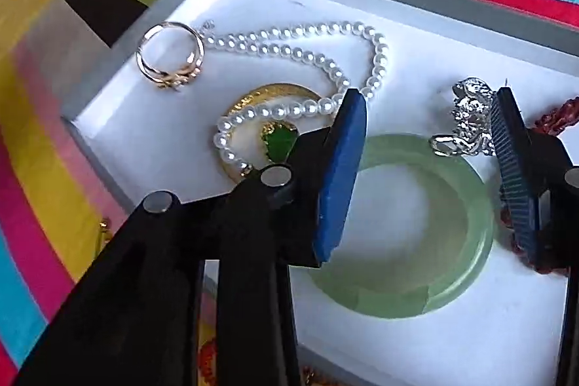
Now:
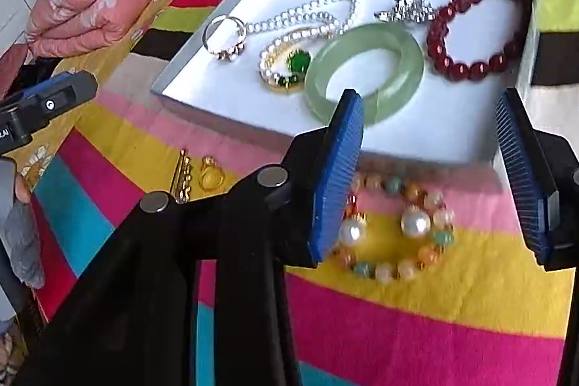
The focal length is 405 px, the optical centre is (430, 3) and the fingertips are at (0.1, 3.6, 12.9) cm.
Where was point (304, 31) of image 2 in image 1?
[296, 98]
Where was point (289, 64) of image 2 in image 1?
[264, 145]
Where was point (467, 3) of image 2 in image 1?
[563, 123]
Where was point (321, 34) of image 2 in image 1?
[323, 112]
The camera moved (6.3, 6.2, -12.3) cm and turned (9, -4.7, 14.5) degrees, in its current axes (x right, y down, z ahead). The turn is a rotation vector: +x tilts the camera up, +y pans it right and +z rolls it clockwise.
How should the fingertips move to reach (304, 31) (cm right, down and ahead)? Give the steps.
Same point in image 1: (296, 98)
Lens distortion: small
Corrected for the turn = (296, 98) rotated by (-9, 4.7, -14.5) degrees = (362, 193)
Disparity in y = 193 - 31 = 162 px
Pixels from centre = 193 - 3 = 190 px
Depth = (focal length * move down - pixels from centre * move ahead) / disparity = (405 * 6.2 - 190 * (-12.3)) / 162 = (2511 - (-2337)) / 162 = 4848 / 162 = 29.9 cm
Right of the camera: about -9.6 cm
Down from the camera: about 2.1 cm
Offset = (right, down, depth) - fingertips = (-9.6, 2.1, 29.9) - (0.1, 3.6, 12.9) = (-9.7, -1.5, 17.0) cm
Between the fingers? no
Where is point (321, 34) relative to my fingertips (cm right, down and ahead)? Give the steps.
Same point in image 1: (323, 112)
Lens distortion: small
Corrected for the turn = (323, 112) rotated by (-9, 4.7, -14.5) degrees = (392, 202)
Disparity in y = 202 - 34 = 168 px
Pixels from centre = 202 - 3 = 199 px
Depth = (focal length * move down - pixels from centre * move ahead) / disparity = (405 * 6.2 - 199 * (-12.3)) / 168 = (2511 - (-2447.7)) / 168 = 4958.7 / 168 = 29.5 cm
Right of the camera: about -8.2 cm
Down from the camera: about 2.3 cm
Offset = (right, down, depth) - fingertips = (-8.2, 2.3, 29.5) - (0.1, 3.6, 12.9) = (-8.3, -1.3, 16.6) cm
Between the fingers? no
